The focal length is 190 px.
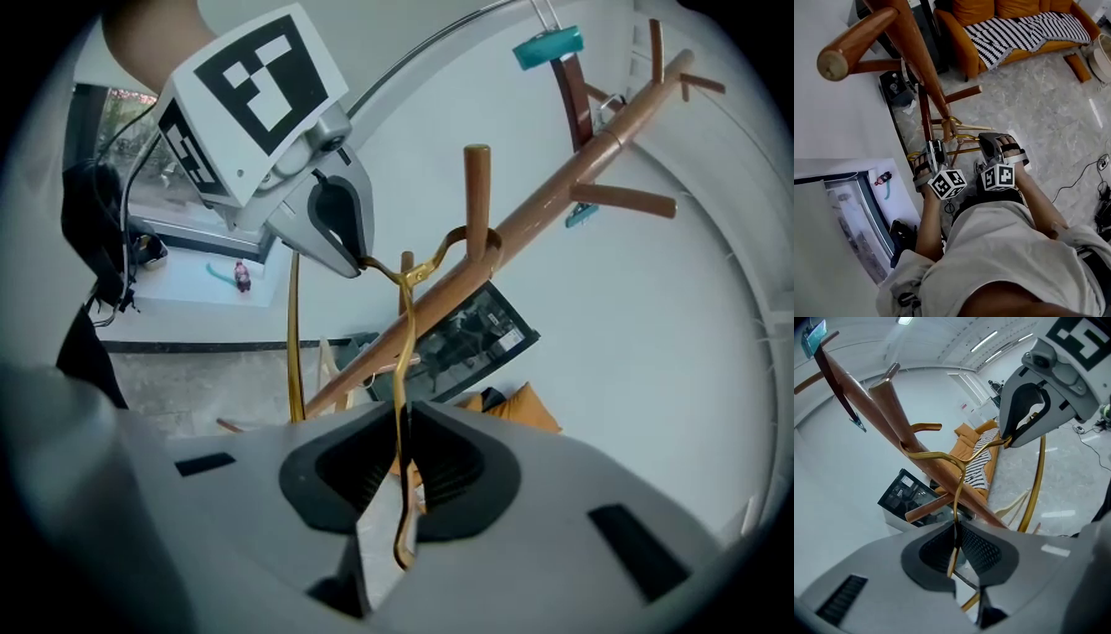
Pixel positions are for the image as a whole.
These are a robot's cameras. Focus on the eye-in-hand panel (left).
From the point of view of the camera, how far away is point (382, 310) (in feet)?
4.275

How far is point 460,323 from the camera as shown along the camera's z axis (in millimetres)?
938

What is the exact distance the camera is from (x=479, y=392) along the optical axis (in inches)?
46.61

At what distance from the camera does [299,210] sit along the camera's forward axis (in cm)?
10.8

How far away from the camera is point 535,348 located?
1.021m

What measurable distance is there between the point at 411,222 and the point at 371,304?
562 millimetres

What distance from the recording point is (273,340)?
0.905 meters

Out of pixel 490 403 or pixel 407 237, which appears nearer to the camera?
pixel 407 237

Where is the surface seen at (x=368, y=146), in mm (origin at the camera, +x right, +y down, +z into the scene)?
(-92, -472, 425)

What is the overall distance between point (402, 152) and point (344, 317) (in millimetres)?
895

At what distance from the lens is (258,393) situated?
0.760 meters

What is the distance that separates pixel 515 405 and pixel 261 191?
51.15 inches

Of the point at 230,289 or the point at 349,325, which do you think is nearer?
the point at 230,289

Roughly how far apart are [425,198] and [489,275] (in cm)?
67.6

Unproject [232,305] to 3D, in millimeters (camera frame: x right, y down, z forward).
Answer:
(-668, -29, 593)

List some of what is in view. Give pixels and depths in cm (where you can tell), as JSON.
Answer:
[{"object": "upright peg", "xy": [477, 184], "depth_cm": 10.8}, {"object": "wire", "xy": [399, 465]}]

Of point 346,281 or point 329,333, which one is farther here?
point 329,333

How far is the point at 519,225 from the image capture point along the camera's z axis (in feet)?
0.472
